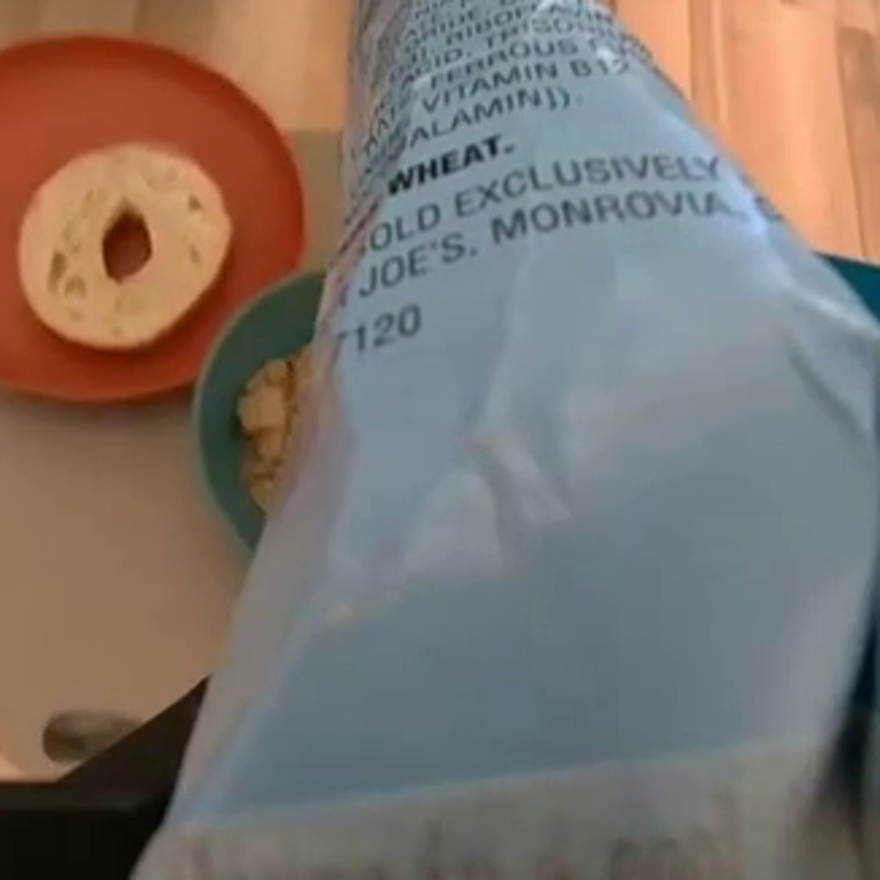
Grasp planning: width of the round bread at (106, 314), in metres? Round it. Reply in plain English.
Edge to edge, the round bread at (106, 314) spans 0.11 m.
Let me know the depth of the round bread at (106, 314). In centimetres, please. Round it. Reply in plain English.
Along the camera's viewing axis, the round bread at (106, 314) is 41 cm out.
